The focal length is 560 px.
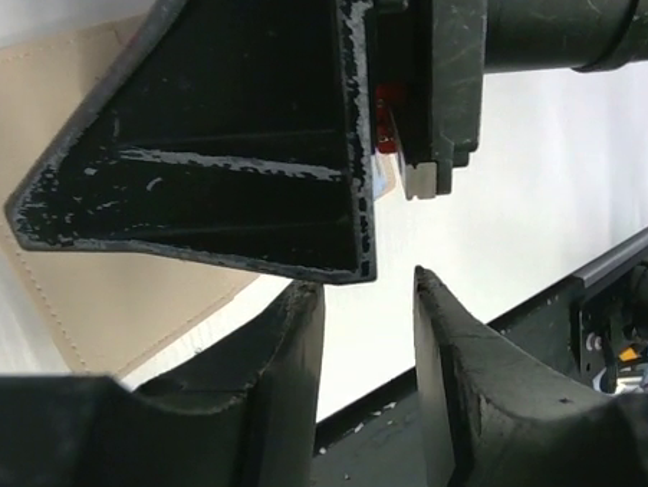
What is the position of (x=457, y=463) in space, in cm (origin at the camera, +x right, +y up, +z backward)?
(1.7, -2.7, -7.0)

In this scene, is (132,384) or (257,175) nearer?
(257,175)

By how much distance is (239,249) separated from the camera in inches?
4.51

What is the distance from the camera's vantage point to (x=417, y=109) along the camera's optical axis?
0.12 m

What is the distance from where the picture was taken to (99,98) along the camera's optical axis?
105 millimetres

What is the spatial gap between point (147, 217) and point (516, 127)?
10.41 inches

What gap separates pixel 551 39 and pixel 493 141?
0.21 meters

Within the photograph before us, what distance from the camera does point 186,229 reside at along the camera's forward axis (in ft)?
0.38

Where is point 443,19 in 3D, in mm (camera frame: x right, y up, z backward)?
(21, 39, -94)

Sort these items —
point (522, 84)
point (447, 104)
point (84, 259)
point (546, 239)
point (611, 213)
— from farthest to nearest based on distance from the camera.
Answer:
point (611, 213)
point (546, 239)
point (522, 84)
point (84, 259)
point (447, 104)

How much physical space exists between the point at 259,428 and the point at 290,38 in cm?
6.4

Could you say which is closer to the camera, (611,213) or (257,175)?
(257,175)

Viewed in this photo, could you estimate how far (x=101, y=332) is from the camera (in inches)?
7.63

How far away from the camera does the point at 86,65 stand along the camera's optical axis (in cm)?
17.6

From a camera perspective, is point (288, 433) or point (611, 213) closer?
point (288, 433)

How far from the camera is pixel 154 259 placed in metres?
0.20

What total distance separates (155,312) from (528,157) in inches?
9.51

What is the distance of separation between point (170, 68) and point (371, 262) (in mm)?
51

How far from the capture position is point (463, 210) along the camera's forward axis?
306 mm

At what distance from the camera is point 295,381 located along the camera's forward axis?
92mm

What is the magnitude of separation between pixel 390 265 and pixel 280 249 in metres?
0.17

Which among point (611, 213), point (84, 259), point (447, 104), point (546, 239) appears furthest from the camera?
point (611, 213)

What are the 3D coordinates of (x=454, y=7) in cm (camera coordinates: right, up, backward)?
(2.2, 4.1, -9.3)
